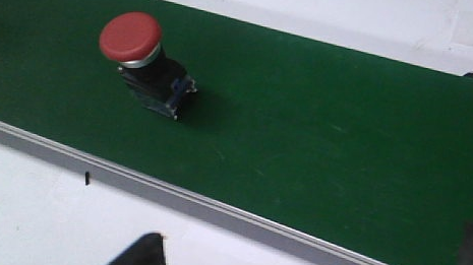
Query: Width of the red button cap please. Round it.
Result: 4 centimetres
